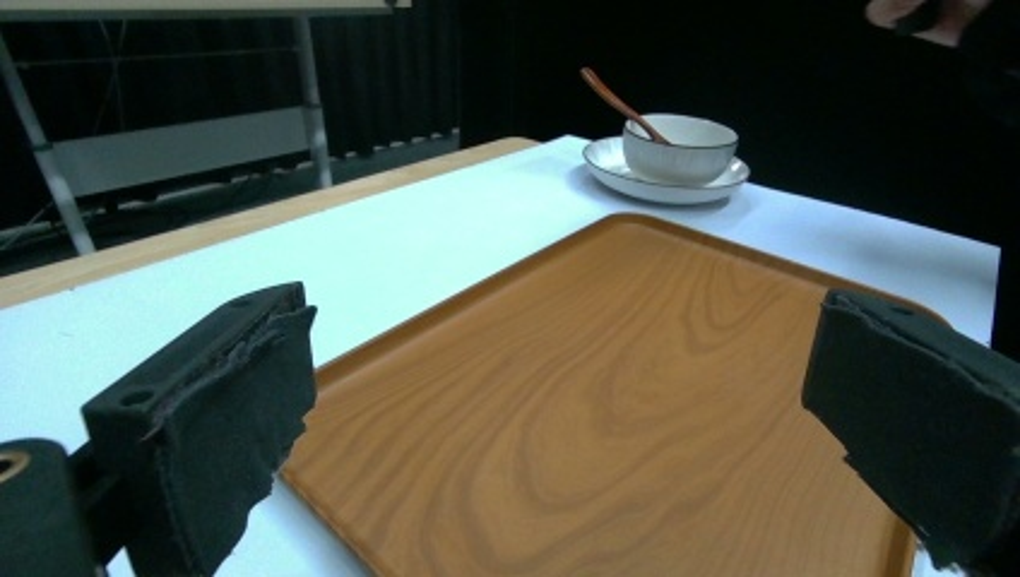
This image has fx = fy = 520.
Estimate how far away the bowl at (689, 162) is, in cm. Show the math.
Real span ≈ 10.6 cm
Opposite edges: (624, 143), (732, 155)
Span in the image = √((732 − 624)² + (155 − 143)²) = 109 px
Depth = focal length × real span / span in the image = 520 × 10.6 / 109 = 50.6 cm
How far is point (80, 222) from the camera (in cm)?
145.7
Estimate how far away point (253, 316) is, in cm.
7.8
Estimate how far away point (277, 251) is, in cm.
42.3
